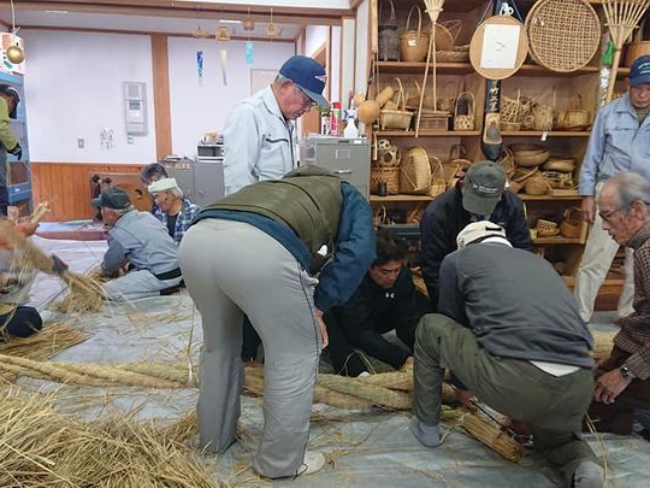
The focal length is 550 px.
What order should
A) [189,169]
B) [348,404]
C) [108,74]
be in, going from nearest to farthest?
1. [348,404]
2. [189,169]
3. [108,74]

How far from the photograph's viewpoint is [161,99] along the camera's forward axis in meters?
8.38

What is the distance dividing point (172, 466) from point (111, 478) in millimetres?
183

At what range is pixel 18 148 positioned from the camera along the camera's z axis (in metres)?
4.29

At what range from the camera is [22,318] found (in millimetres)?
2972

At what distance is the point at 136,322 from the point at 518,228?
231 centimetres

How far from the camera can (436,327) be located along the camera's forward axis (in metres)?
2.00

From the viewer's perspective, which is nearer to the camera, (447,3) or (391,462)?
(391,462)

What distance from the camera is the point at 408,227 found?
393 centimetres

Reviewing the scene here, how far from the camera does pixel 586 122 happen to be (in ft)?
13.3

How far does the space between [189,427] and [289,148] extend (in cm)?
132

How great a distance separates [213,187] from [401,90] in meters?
2.75

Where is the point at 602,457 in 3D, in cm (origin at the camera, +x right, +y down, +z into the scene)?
(101, 78, 201)

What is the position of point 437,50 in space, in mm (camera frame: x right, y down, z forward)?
(815, -1404, 3966)

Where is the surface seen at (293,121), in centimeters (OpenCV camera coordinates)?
(-15, -59, 263)

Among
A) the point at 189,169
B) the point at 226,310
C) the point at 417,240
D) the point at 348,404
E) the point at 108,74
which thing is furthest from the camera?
the point at 108,74

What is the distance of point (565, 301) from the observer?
1.75m

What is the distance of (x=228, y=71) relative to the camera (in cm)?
860

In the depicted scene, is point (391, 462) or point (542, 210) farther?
point (542, 210)

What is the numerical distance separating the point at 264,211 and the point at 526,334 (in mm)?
896

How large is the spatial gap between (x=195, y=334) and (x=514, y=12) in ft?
10.0

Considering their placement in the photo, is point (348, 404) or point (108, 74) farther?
point (108, 74)

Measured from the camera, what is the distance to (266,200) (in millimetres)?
1721
